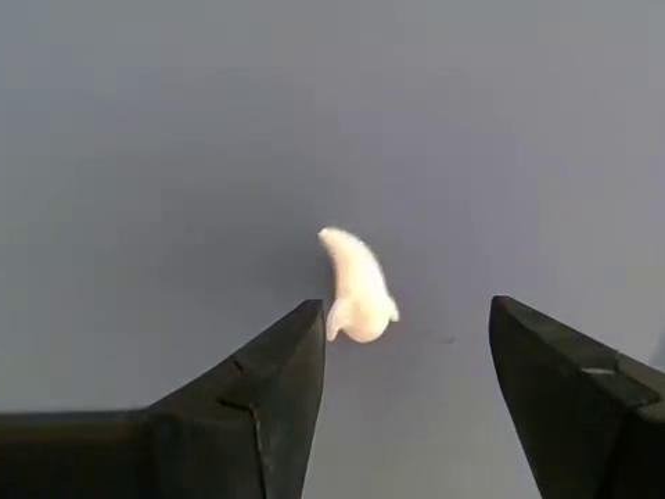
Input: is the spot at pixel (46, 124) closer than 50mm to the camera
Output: no
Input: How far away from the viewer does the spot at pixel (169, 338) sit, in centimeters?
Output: Around 12.0cm.
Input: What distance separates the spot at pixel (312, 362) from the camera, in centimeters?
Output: That's 9.7cm.
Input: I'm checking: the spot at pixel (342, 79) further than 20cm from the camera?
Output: no
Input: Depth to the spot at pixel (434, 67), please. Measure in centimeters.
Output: Somewhere near 12.5cm.
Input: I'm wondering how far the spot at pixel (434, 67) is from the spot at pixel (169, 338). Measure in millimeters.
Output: About 103mm apart.
